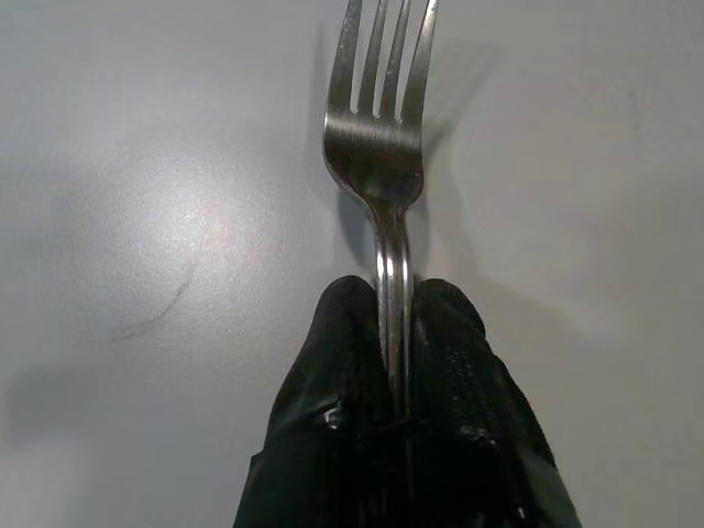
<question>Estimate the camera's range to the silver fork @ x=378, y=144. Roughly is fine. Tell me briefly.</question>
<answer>Looking through the camera, the silver fork @ x=378, y=144 is about 0.11 meters away.</answer>
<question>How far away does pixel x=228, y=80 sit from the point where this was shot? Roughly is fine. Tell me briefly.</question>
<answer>Looking through the camera, pixel x=228, y=80 is about 0.12 meters away.</answer>
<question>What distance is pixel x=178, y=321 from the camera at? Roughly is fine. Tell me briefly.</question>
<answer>Looking through the camera, pixel x=178, y=321 is about 0.10 meters away.</answer>
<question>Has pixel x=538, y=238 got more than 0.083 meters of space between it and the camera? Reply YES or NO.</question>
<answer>YES</answer>
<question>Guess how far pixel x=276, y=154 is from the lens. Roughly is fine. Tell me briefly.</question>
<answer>Pixel x=276, y=154 appears at a camera distance of 0.11 meters.</answer>
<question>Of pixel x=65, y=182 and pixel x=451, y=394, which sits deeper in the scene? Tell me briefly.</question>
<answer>Between pixel x=65, y=182 and pixel x=451, y=394, the greater distance from the camera belongs to pixel x=65, y=182.</answer>
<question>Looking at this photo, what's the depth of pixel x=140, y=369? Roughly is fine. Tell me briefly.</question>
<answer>Pixel x=140, y=369 has a depth from the camera of 0.10 meters.</answer>
